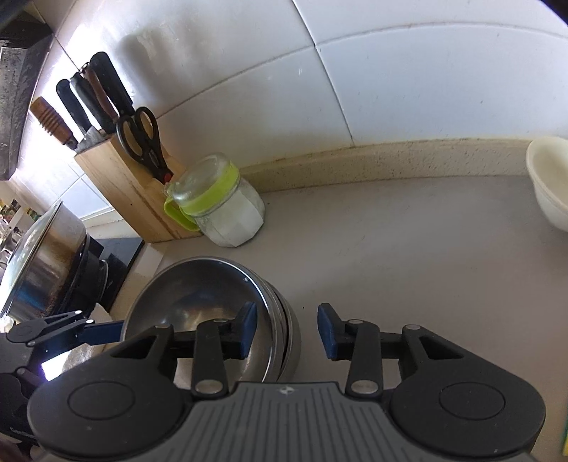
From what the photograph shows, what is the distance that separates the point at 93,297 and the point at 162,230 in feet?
0.636

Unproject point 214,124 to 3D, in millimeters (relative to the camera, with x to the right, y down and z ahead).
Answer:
(-93, -158, 307)

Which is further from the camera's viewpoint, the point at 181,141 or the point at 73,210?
the point at 73,210

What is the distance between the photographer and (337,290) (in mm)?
233

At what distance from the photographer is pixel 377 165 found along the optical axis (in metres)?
0.277

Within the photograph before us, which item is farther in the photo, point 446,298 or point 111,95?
point 111,95

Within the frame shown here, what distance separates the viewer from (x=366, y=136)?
265 millimetres

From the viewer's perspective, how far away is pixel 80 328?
0.529 feet

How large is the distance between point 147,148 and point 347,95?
0.247m

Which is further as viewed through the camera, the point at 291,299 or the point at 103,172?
the point at 103,172

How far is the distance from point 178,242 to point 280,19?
1.127 ft

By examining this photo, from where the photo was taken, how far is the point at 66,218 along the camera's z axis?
1.172 ft

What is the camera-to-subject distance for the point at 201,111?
0.292 meters

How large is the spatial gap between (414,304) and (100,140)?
38.5 cm

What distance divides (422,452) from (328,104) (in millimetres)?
285

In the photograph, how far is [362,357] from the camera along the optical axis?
70 mm

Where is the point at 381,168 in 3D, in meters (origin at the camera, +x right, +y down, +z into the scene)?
(0.108, -0.089, 0.279)

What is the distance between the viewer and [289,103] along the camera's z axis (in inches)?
10.18

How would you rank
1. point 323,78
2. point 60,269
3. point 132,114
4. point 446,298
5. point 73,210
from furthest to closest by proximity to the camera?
point 73,210 > point 60,269 > point 132,114 > point 323,78 > point 446,298

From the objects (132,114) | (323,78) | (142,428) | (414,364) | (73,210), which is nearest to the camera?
(142,428)

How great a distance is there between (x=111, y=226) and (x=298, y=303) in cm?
64.2

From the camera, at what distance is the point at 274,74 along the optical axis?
231 millimetres

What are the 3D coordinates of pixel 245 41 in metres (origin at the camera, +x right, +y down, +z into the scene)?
(-0.041, -0.205, 0.202)
